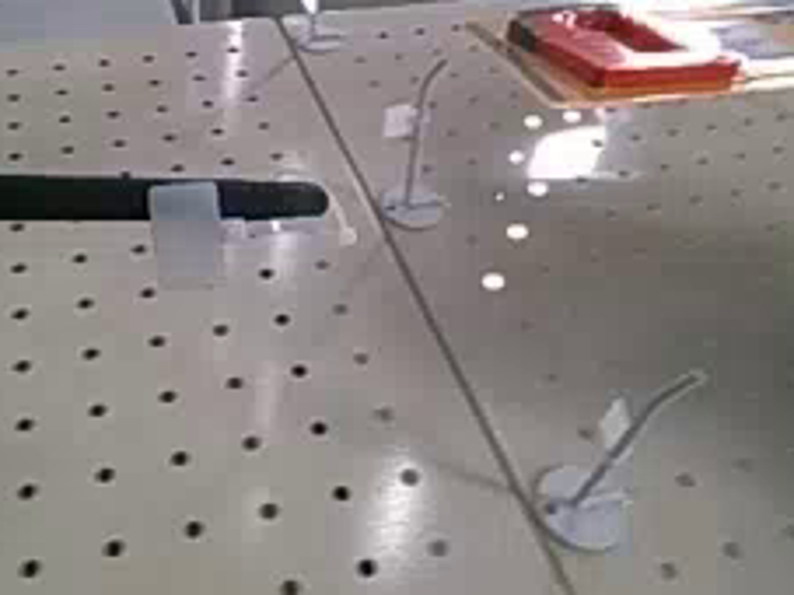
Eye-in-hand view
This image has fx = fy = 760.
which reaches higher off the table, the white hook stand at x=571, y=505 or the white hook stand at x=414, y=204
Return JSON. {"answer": "white hook stand at x=571, y=505"}
